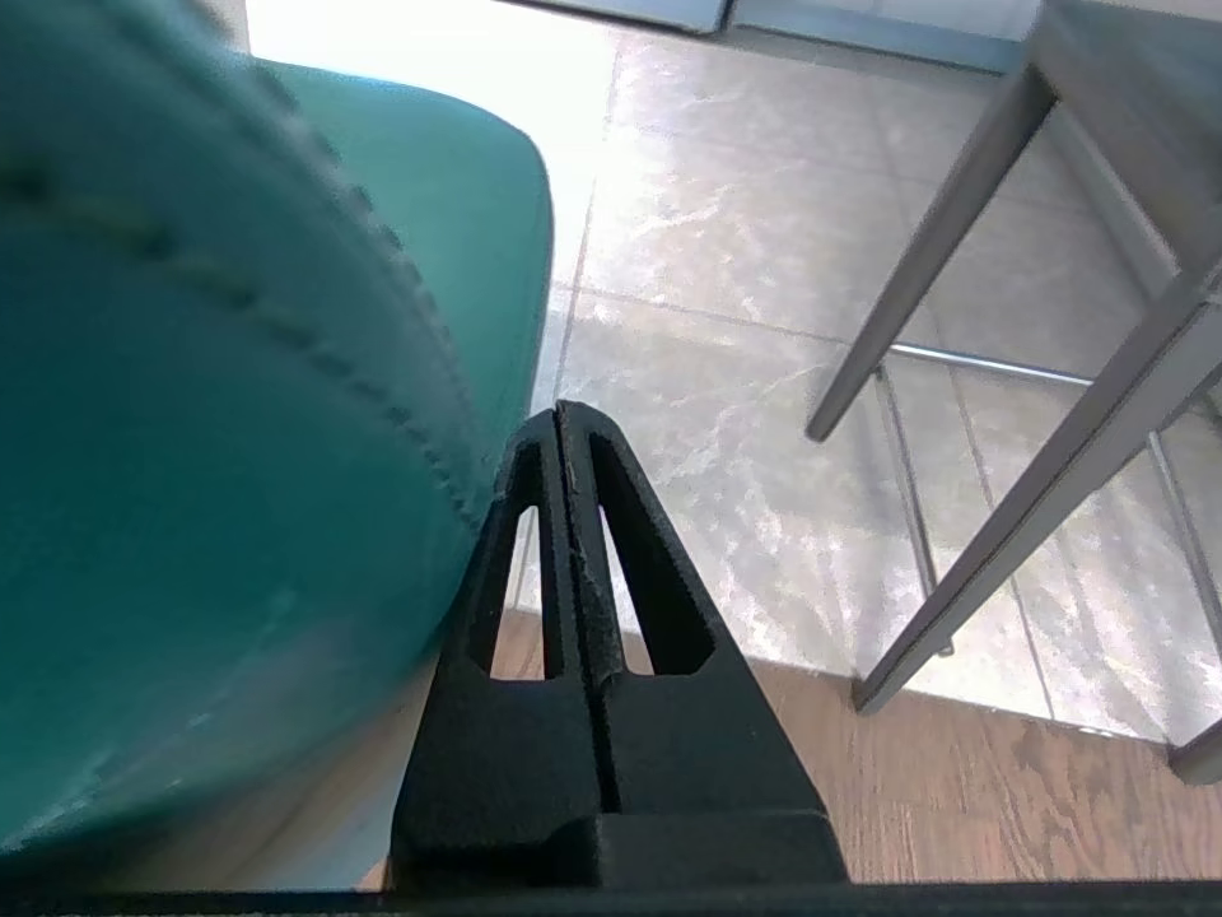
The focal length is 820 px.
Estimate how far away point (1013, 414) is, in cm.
128.1
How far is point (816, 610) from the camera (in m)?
1.00
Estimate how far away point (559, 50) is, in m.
1.94
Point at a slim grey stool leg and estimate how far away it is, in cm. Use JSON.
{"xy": [1025, 99], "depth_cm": 82.4}
